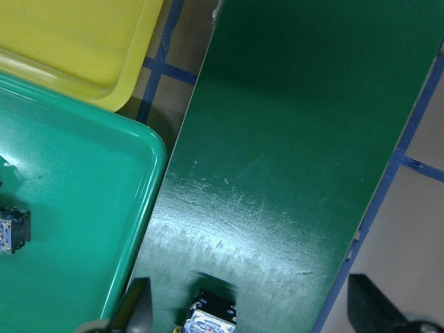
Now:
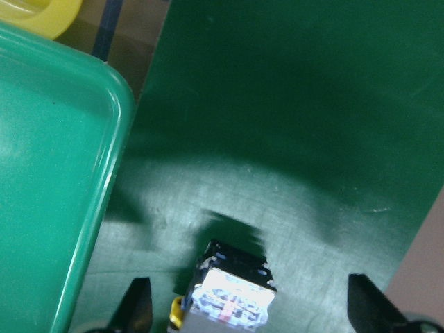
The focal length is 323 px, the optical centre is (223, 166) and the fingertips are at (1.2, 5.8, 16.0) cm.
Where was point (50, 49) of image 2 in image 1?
[112, 118]
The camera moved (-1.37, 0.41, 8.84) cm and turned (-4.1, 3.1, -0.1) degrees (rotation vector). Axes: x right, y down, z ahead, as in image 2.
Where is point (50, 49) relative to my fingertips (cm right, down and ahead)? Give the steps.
Match in image 1: (112, 118)
Lens distortion: small
With the camera's turn undone = (112, 118) rotated by (4.1, -3.1, 0.1) degrees = (91, 93)
Disparity in y = 93 - 49 = 44 px
Pixels from centre = 93 - 166 = -73 px
Depth = (focal length · move down - pixels from centre · move ahead) / disparity = (323 · 0.41 - (-73) · 8.84) / 44 = (132.43 - (-645.32)) / 44 = 777.75 / 44 = 17.7 cm
Right of the camera = (x - centre x) · depth / focal length = (50 - 223) · 17.7 / 323 = -9.5 cm
Down from the camera = (y - centre y) · depth / focal length = (49 - 166) · 17.7 / 323 = -6.4 cm
Offset = (right, down, depth) - fingertips = (-9.5, -6.4, 17.7) - (1.2, 5.8, 16.0) = (-10.7, -12.2, 1.7) cm
Between the fingers? no
